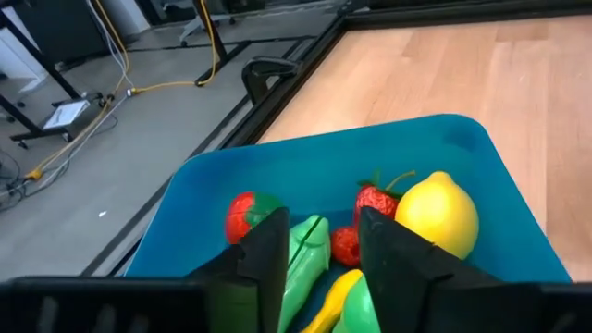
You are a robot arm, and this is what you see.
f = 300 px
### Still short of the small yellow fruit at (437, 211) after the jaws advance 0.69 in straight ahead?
Yep.

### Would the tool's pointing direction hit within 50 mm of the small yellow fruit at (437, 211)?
Nope.

